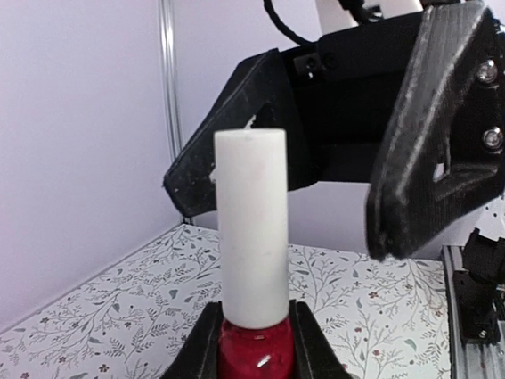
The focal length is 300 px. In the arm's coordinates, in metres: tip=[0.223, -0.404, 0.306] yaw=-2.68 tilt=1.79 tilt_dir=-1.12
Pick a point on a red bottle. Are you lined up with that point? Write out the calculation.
Red bottle: at (256, 350)
Where the gripper would land if lowered vertically: below the picture
Gap right in the picture ≈ 0.001 m
Gap up in the picture ≈ -0.032 m, ignoring height (the point only appears above the landing spot because of the viewpoint)
Picture right, in the arm's axes = (cos(yaw), sin(yaw)) = (cos(-2.68), sin(-2.68)) = (-0.895, -0.445)
Picture up, in the arm's axes = (-sin(yaw), cos(yaw)) = (0.445, -0.895)
Move = gap right × picture right + gap up × picture up = 0.001 × (-0.895, -0.445) + (-0.032) × (0.445, -0.895) = (-0.015, 0.028) m
Goal = tip + move = (0.223, -0.404) + (-0.015, 0.028) = (0.208, -0.376) m
Distance to move = √((-0.015)² + 0.028²) = 0.032 m
Lined up (within 0.02 m)? 0.032 ≥ 0.02, so no
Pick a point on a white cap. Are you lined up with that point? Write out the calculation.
White cap: at (253, 219)
Where the gripper would land if lowered vertically: below the picture
Gap right in the picture ≈ 0.002 m
Gap up in the picture ≈ -0.025 m, ignoring height (the point only appears above the landing spot because of the viewpoint)
Picture right, in the arm's axes = (cos(yaw), sin(yaw)) = (cos(-2.68), sin(-2.68)) = (-0.895, -0.445)
Picture up, in the arm's axes = (-sin(yaw), cos(yaw)) = (0.445, -0.895)
Move = gap right × picture right + gap up × picture up = 0.002 × (-0.895, -0.445) + (-0.025) × (0.445, -0.895) = (-0.013, 0.021) m
Goal = tip + move = (0.223, -0.404) + (-0.013, 0.021) = (0.210, -0.383) m
Distance to move = √((-0.013)² + 0.021²) = 0.025 m
Lined up (within 0.02 m)? 0.025 ≥ 0.02, so no
